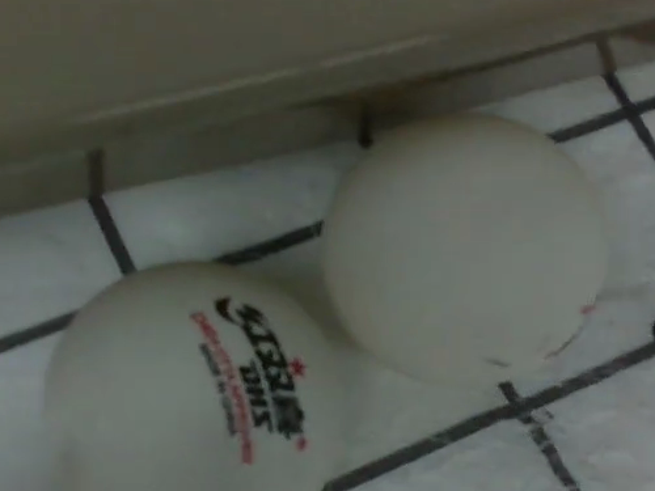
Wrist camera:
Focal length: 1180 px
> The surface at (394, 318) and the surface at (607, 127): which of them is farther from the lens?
The surface at (607, 127)
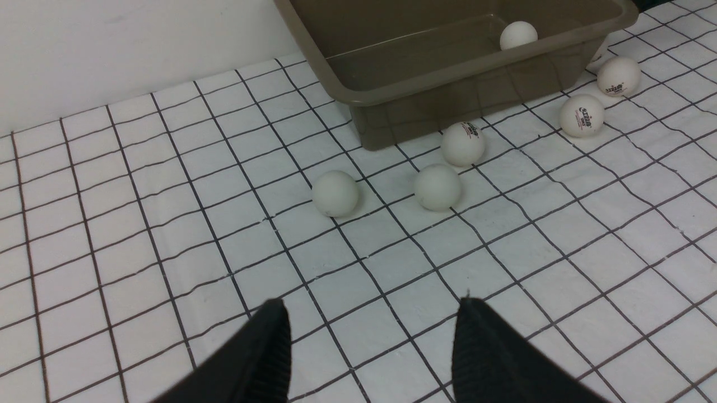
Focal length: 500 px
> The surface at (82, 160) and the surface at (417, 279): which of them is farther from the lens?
The surface at (82, 160)
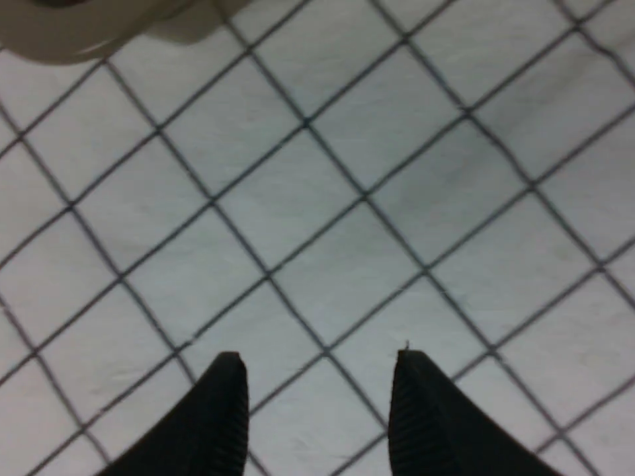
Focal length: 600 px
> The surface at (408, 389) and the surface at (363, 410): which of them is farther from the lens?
The surface at (363, 410)
